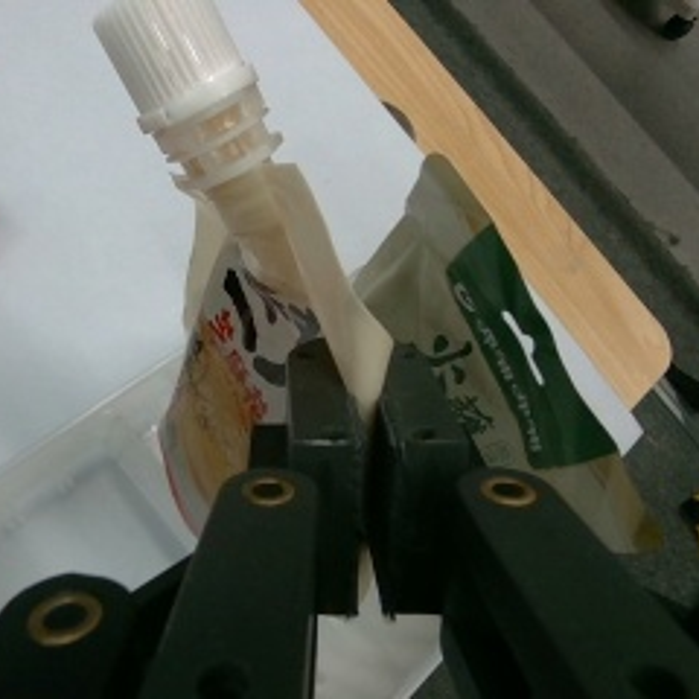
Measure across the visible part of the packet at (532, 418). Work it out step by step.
Physical span ≈ 13.0 cm
Edges: (402, 223), (622, 553)
Span in pixels = √((622 - 402)² + (553 - 223)²) = 397 px
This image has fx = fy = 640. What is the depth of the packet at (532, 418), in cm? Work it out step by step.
Distance from the camera = focal length × physical span / span in pixels = 640 × 13.0 / 397 = 21.0 cm
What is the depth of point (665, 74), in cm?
150.6
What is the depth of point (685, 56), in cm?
155.3
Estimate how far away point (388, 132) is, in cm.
40.2
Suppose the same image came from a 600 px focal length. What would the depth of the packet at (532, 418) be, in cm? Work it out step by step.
Distance from the camera = focal length × physical span / span in pixels = 600 × 13.0 / 397 = 19.6 cm
